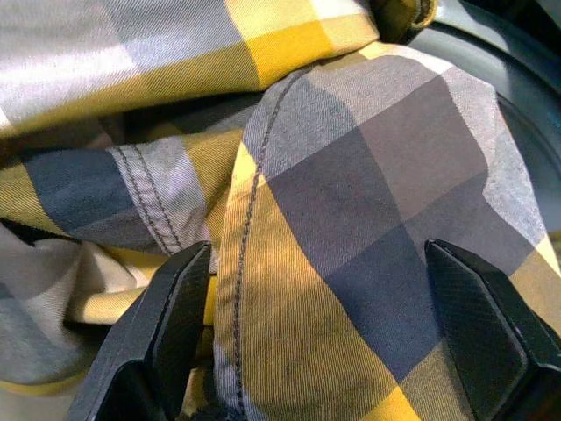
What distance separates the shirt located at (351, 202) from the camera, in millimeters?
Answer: Approximately 112 millimeters.
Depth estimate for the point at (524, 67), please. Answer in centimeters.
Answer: The point at (524, 67) sits about 35.1 centimeters away.
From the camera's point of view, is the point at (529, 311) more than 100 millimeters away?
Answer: No
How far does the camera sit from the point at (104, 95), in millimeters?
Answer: 92 millimeters.
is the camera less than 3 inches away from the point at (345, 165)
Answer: No
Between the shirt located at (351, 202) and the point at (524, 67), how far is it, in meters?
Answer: Just about 0.351 meters.
